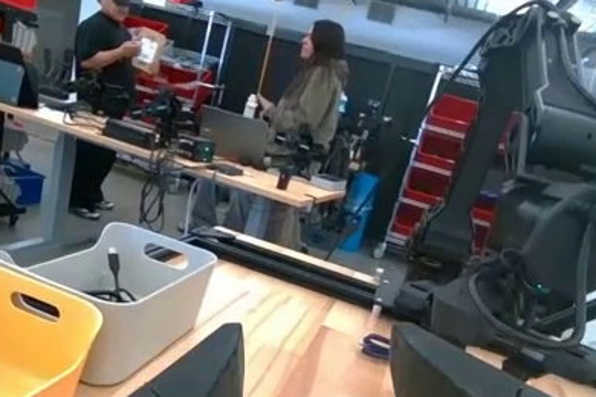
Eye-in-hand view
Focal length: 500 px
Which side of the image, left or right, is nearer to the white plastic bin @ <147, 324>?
left
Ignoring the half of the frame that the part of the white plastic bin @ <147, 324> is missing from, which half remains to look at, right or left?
left
